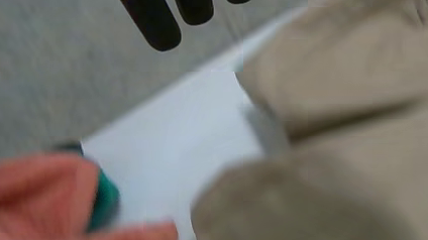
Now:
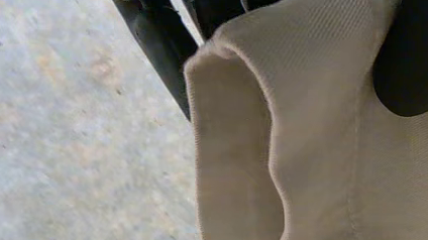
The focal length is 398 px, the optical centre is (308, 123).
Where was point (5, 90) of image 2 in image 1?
out of view
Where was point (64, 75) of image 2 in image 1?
out of view
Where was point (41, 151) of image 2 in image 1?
out of view
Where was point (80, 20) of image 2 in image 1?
out of view
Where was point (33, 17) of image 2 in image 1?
out of view
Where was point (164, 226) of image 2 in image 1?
out of view
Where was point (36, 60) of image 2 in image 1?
out of view
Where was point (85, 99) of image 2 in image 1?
out of view
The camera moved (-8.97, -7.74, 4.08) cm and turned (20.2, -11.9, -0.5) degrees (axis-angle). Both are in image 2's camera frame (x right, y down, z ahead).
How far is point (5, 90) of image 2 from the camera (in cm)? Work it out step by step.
In image 1: out of view, so can't triangulate
Depth ≈ 46.9 cm
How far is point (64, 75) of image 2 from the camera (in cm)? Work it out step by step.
In image 1: out of view, so can't triangulate
Depth ≈ 48.9 cm
